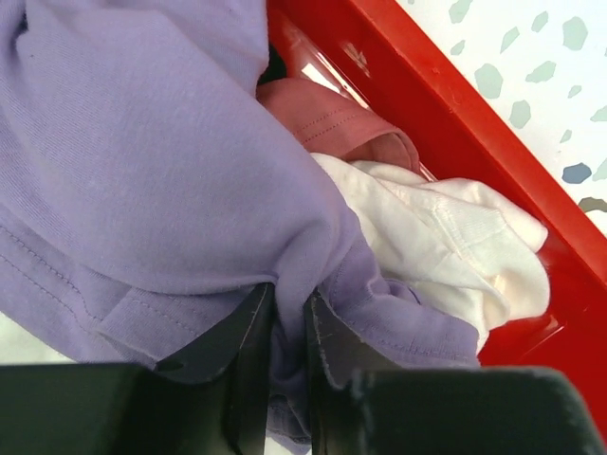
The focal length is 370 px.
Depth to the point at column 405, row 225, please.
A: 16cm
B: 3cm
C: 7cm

A

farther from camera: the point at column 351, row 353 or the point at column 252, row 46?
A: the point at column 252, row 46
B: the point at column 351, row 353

A

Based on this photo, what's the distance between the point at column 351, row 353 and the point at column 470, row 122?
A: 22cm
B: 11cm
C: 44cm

B

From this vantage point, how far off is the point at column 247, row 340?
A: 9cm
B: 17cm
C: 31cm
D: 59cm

A

